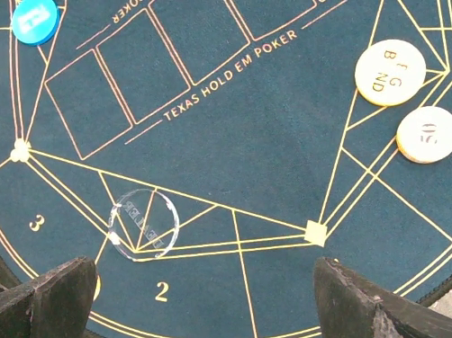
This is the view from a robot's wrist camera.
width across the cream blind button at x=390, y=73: 5 cm
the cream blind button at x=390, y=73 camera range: 29 cm
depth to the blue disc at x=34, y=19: 37 cm
